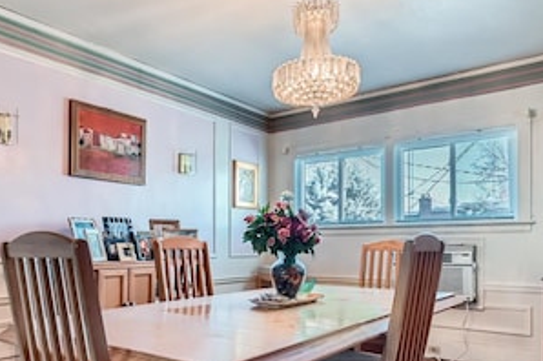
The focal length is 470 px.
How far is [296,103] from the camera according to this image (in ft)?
9.29

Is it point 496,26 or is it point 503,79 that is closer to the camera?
point 496,26

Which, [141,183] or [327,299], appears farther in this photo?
[141,183]

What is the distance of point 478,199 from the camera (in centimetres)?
435

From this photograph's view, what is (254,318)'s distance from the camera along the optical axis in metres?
1.84

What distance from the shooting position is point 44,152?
10.5ft

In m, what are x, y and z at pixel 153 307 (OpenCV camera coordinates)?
(-0.56, 0.61, 2.11)

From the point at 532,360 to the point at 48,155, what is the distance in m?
4.06

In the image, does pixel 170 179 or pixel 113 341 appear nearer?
pixel 113 341

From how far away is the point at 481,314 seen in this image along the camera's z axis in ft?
13.5

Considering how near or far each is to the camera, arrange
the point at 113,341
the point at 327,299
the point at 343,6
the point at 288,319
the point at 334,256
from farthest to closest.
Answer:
the point at 334,256 > the point at 343,6 > the point at 327,299 > the point at 288,319 > the point at 113,341

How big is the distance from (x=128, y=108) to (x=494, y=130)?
309cm

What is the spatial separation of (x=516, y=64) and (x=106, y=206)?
3.53 meters

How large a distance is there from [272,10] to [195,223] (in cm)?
208

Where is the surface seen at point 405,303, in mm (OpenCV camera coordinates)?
(482, 464, 1738)

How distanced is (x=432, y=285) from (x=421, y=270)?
0.60 ft

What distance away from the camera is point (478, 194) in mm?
4361

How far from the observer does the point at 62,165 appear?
3316mm

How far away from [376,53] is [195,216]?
2.08 m

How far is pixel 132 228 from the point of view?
366 cm

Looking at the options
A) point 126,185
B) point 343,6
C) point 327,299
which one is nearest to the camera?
point 327,299

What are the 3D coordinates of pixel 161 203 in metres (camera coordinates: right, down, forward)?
(-1.00, 0.22, 4.11)

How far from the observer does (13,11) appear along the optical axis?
10.1 ft
